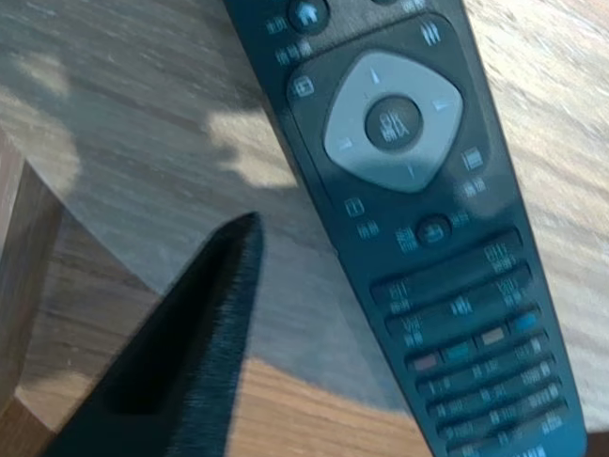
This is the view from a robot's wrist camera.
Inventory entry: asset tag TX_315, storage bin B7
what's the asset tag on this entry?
The asset tag is TX_315.
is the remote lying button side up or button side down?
It's lying with the buttons facing up.
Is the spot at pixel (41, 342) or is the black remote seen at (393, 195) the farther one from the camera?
spot at pixel (41, 342)
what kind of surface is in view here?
a wood-grain surface
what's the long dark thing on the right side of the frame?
a remote control
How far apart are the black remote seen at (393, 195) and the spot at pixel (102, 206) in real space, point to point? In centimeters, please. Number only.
7.8
